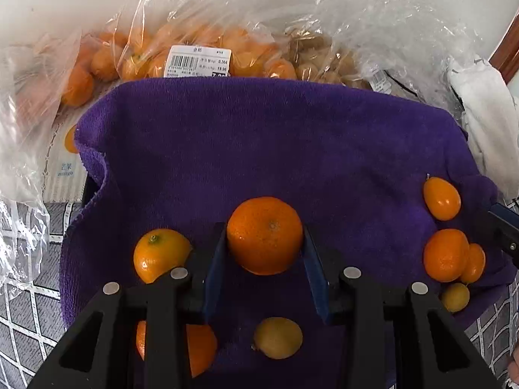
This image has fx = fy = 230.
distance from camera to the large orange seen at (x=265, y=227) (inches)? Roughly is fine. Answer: Roughly 4 inches from the viewpoint.
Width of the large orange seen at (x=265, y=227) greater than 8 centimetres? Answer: no
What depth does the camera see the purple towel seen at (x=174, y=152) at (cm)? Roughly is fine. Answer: The depth is 15 centimetres.
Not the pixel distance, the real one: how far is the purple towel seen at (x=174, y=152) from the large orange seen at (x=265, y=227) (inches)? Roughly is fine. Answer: Looks like 3 inches.
